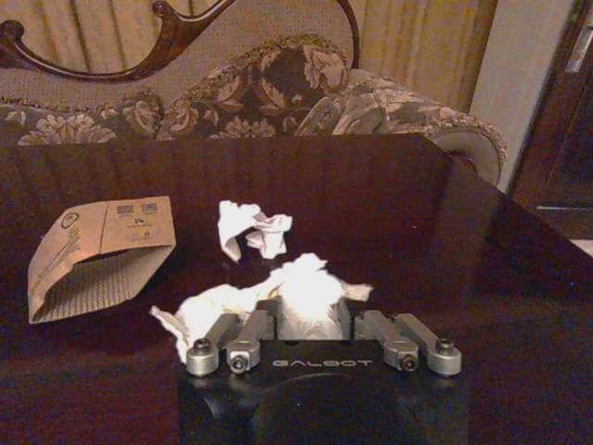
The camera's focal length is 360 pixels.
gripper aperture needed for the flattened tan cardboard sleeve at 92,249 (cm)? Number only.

7.1

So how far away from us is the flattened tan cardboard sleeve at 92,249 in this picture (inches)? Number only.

8.2

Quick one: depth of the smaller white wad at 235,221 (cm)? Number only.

27.3

